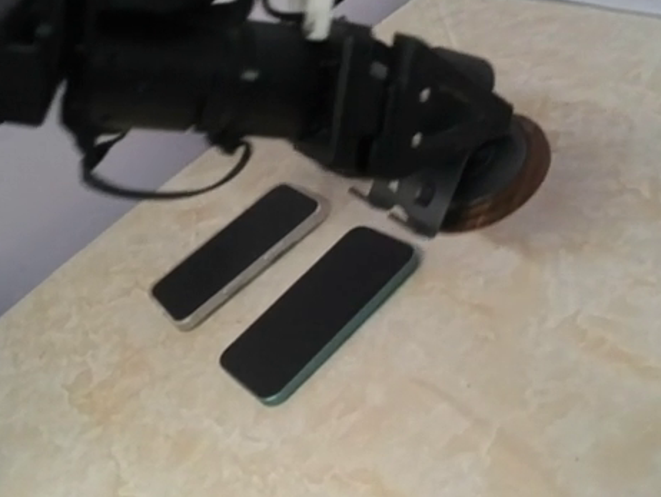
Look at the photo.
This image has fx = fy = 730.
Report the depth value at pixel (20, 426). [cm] 54.6
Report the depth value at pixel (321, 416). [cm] 43.4
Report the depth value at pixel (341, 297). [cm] 49.1
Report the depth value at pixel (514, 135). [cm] 40.4
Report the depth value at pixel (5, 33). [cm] 27.9
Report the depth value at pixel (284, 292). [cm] 53.3
